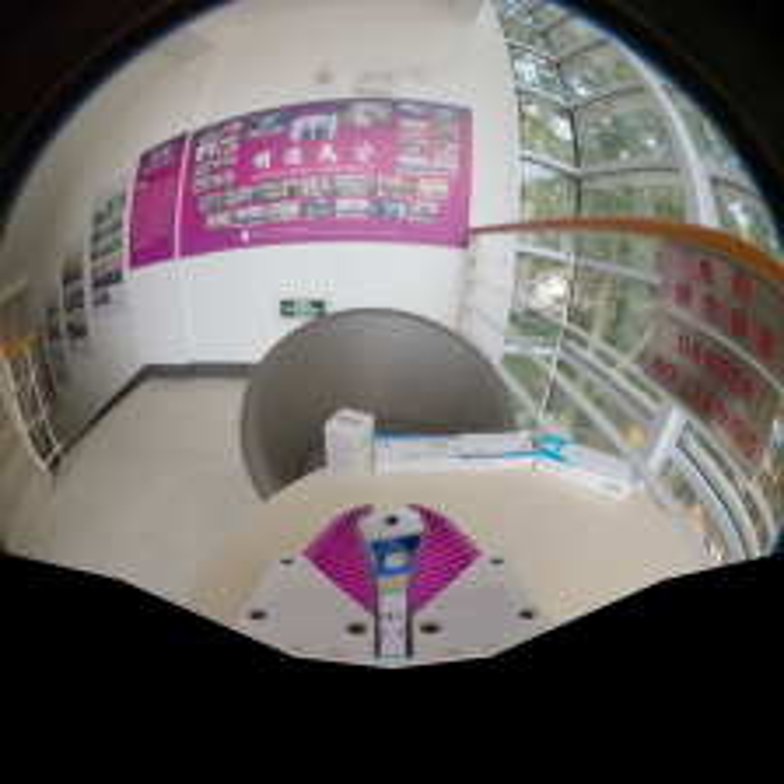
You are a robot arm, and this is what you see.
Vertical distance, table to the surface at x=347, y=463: 26 mm.
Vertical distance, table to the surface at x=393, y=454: 16 mm.
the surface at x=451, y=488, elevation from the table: 0 mm.
